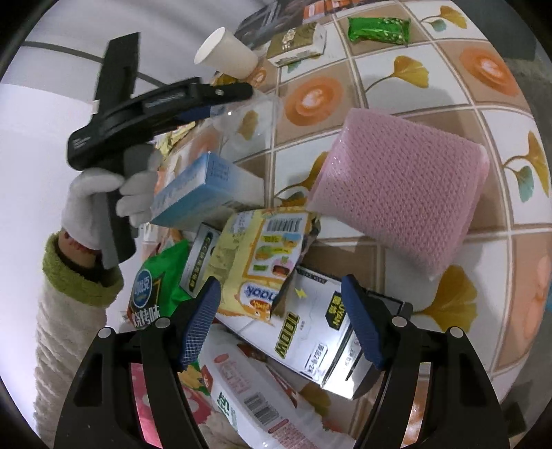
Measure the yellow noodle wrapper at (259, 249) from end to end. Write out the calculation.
Actual size: about 9.9 cm
Edges: (225, 315), (283, 207)
Apparent size = sqrt((283 - 225)^2 + (315 - 207)^2) = 123 px
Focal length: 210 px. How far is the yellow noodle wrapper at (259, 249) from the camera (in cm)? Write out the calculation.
Distance from the camera = focal length * actual size / apparent size = 210 * 9.9 / 123 = 16.9 cm
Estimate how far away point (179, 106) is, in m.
0.122
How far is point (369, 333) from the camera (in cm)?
7.5
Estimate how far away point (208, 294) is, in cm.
10.0
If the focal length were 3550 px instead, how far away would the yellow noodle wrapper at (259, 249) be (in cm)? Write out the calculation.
Distance from the camera = focal length * actual size / apparent size = 3550 * 9.9 / 123 = 285.7 cm
